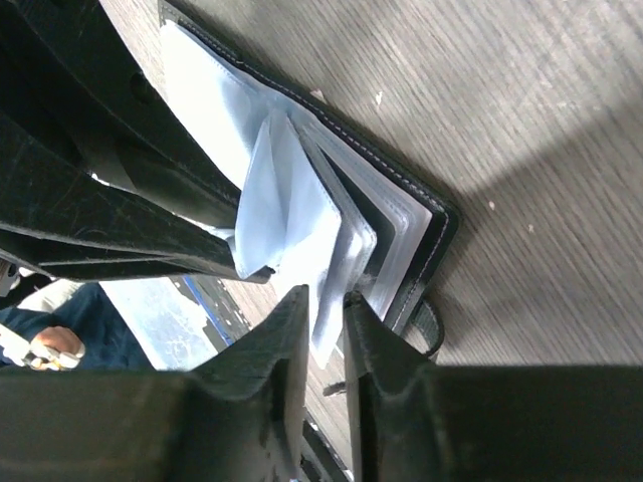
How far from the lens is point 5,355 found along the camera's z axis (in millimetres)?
893

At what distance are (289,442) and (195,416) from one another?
0.051 meters

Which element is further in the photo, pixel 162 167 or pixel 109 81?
pixel 162 167

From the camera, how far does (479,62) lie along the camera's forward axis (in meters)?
0.100

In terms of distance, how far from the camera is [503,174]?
109mm

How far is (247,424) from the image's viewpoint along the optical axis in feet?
0.158

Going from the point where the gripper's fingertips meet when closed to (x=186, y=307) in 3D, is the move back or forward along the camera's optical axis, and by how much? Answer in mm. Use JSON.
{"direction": "forward", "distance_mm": 251}

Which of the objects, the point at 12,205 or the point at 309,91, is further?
the point at 309,91

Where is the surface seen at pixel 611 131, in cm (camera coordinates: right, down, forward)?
(5.9, -2.2, 8.7)

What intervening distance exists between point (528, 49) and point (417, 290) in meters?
0.078

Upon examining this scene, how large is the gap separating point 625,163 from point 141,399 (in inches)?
3.86

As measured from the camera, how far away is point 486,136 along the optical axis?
107mm

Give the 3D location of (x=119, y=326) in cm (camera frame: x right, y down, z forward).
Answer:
(-46.1, 19.6, 99.6)

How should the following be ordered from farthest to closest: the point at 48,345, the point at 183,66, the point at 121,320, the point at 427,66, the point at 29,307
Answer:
the point at 29,307 > the point at 121,320 > the point at 48,345 > the point at 183,66 > the point at 427,66

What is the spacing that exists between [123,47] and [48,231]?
0.172 ft

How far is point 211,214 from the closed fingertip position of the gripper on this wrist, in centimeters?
5.3

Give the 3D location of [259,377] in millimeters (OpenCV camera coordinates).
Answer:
(-11, 24, 75)

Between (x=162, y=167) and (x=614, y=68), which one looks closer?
(x=614, y=68)

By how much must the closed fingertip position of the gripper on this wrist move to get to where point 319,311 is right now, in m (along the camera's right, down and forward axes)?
(-0.002, 0.005, 0.003)

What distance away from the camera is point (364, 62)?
12.5 cm

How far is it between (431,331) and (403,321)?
0.037ft

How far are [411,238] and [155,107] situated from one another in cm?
8.5

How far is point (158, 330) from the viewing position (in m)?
0.574

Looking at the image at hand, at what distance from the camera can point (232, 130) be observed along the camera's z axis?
0.178 meters

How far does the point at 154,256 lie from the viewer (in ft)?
0.483

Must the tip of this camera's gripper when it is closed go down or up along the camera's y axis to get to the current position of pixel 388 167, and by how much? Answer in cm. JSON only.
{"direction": "up", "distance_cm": 4.2}

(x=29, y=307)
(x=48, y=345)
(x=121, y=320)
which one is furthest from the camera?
(x=29, y=307)
